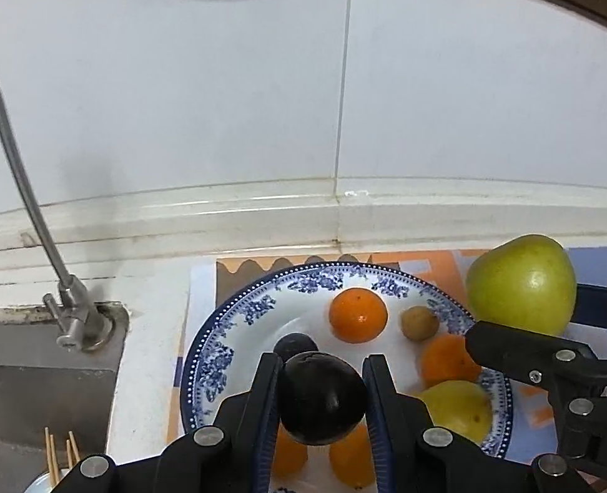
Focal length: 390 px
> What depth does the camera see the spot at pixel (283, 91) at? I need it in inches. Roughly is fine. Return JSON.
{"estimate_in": 11}
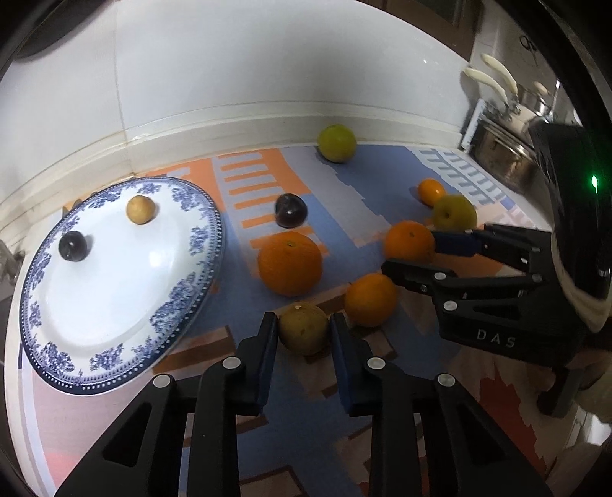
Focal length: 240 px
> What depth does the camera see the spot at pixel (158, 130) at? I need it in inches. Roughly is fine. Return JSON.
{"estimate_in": 9}
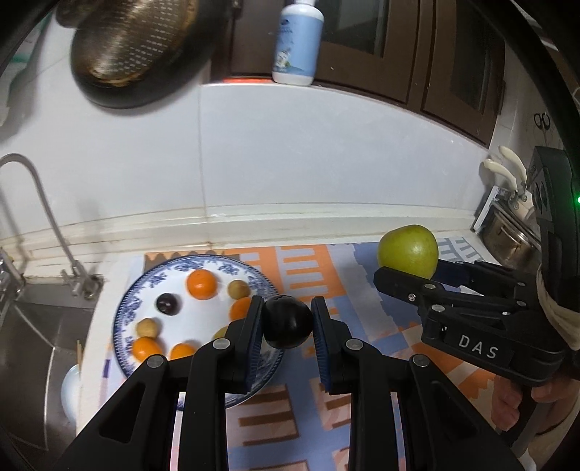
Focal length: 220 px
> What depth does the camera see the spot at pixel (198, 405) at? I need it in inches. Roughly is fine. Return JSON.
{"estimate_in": 2}
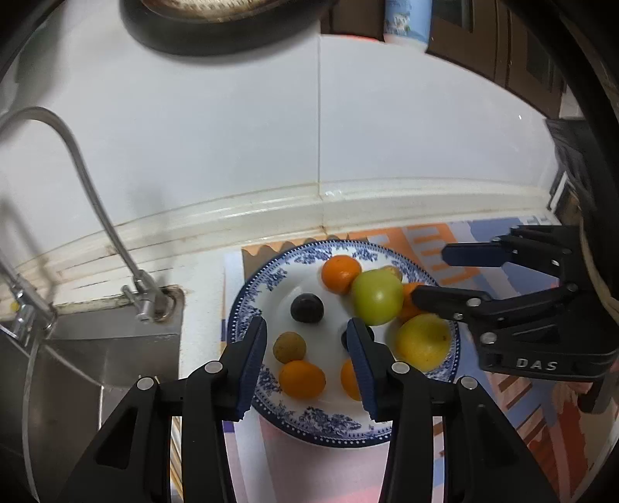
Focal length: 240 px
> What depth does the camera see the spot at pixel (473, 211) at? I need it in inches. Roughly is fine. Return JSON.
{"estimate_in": 14}
